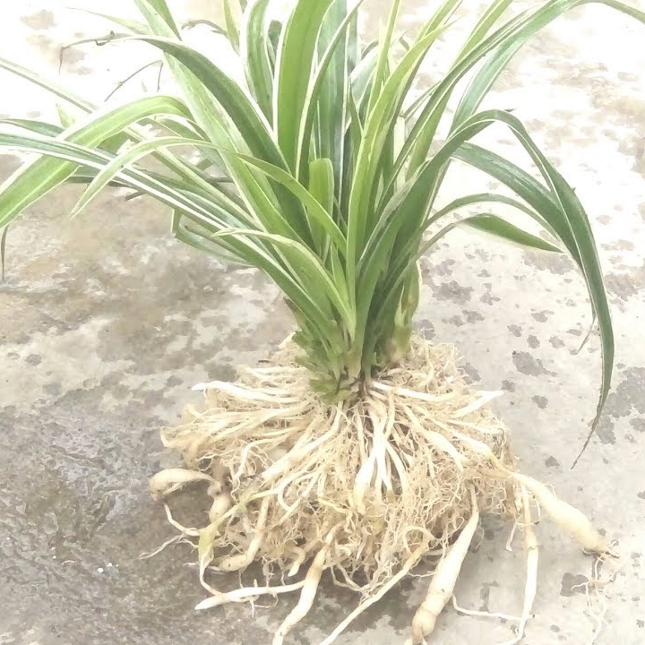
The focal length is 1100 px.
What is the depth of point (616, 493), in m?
0.705
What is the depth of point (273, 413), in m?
0.645
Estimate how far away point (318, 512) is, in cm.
62.4
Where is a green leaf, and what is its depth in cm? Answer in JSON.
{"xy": [30, 186], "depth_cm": 49.9}
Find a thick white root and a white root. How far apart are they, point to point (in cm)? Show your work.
Thick white root: pixel (565, 515), depth ≈ 64.4 cm
White root: pixel (247, 595), depth ≈ 63.9 cm
Gap across the image ≈ 19.1 cm
Depth gap = 64.4 - 63.9 = 0.5 cm
Distance = sqrt(gap across the image^2 + depth gap^2) = sqrt(19.1^2 + 0.5^2) = 19.1 cm
